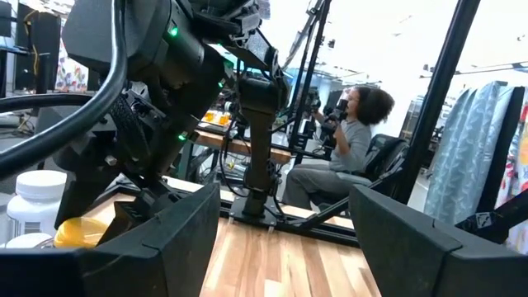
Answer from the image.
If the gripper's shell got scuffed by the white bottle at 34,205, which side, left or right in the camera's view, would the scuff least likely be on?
Right
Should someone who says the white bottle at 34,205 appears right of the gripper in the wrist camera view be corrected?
Yes
